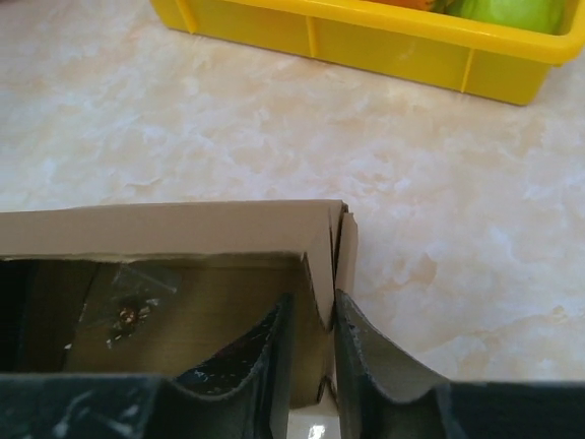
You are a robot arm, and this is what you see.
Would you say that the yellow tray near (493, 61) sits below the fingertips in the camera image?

Nope.

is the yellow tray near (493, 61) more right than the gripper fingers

Yep.

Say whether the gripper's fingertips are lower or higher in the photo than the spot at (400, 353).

Higher.

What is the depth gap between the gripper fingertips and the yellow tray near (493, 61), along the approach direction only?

18 centimeters.

